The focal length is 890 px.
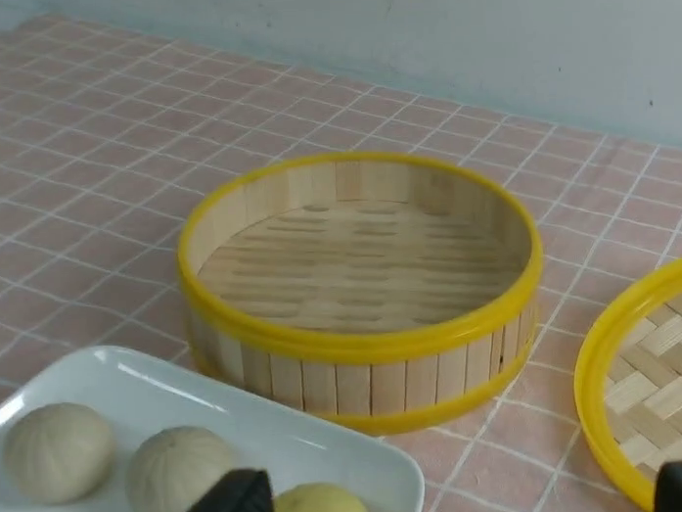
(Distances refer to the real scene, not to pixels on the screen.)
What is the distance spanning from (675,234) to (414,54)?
35.1cm

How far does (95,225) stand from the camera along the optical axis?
0.69 metres

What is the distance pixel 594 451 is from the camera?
0.46m

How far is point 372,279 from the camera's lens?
0.57 meters

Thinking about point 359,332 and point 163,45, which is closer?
point 359,332

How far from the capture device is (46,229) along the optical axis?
693mm

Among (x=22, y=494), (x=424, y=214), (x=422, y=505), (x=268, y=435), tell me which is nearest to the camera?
(x=422, y=505)

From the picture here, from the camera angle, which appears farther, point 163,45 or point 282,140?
point 163,45

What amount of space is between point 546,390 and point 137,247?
320mm

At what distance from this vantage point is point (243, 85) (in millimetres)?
921

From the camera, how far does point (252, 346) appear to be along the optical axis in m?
0.48

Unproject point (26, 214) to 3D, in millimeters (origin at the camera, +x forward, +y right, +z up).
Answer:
(711, -239, 31)

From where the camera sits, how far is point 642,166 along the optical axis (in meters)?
0.75

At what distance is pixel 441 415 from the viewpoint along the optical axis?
1.616ft

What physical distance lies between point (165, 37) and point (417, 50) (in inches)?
12.53

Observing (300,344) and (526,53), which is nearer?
(300,344)

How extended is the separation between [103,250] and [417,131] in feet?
1.02

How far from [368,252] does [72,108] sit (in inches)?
16.19

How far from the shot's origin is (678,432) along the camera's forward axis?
468mm

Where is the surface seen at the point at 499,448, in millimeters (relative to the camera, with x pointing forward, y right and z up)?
(475, 86, -105)

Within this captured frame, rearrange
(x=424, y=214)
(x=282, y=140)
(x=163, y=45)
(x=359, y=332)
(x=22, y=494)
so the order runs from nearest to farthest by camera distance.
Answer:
(x=22, y=494), (x=359, y=332), (x=424, y=214), (x=282, y=140), (x=163, y=45)

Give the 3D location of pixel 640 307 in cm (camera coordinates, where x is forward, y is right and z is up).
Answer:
(53.4, 18.5, -3.2)

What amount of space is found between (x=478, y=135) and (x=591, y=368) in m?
0.35
